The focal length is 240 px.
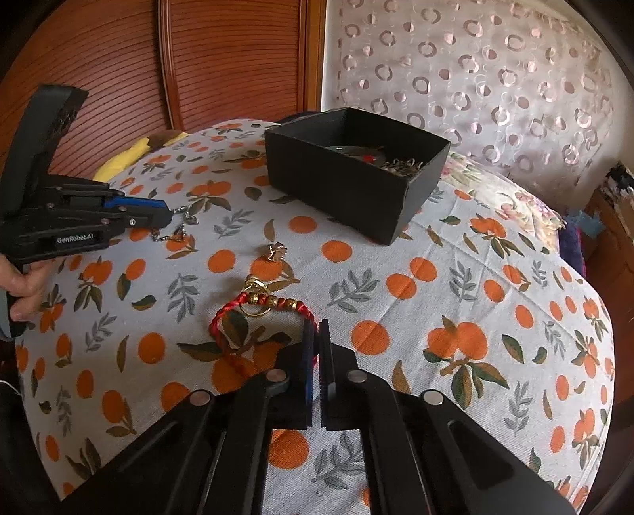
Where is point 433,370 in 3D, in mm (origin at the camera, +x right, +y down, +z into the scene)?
(65, 57, 115)

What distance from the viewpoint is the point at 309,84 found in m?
1.05

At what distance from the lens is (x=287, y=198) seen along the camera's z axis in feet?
0.68

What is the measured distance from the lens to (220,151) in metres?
0.28

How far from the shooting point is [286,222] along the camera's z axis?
0.617 ft

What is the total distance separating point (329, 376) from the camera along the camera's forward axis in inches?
3.15

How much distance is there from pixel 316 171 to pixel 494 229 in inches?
7.21

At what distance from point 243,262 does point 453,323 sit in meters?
0.14

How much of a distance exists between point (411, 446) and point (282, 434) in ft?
0.23

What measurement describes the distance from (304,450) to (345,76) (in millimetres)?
2337

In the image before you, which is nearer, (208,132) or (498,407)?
(498,407)

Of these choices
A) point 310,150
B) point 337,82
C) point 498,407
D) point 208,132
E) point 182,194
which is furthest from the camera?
point 337,82

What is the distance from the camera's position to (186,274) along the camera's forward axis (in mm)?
153

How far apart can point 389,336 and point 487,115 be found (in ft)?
6.42

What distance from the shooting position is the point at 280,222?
18.8 cm

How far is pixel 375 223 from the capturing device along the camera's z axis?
164 millimetres

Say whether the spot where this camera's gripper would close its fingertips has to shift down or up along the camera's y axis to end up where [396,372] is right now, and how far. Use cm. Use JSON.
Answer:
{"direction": "down", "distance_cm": 1.9}

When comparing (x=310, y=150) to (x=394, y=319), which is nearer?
(x=394, y=319)

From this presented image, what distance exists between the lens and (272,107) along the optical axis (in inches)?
38.53

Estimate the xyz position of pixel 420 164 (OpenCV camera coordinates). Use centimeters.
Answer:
(10.5, -10.4, 21.5)

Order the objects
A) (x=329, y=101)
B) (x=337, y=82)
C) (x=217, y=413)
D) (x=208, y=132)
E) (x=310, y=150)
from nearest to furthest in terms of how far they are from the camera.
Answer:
1. (x=217, y=413)
2. (x=310, y=150)
3. (x=208, y=132)
4. (x=337, y=82)
5. (x=329, y=101)

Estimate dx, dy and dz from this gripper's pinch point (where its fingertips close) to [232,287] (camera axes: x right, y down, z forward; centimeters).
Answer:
(-5.4, -2.4, 1.9)

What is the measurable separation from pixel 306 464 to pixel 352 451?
0.073 ft

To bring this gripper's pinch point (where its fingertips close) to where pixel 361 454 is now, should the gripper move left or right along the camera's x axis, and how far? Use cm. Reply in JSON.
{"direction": "right", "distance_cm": 2.1}

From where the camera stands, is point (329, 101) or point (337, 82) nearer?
point (337, 82)

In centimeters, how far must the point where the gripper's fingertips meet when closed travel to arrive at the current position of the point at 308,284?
3.4

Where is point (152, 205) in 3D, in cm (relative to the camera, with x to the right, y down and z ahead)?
(-13.6, -5.2, 16.6)
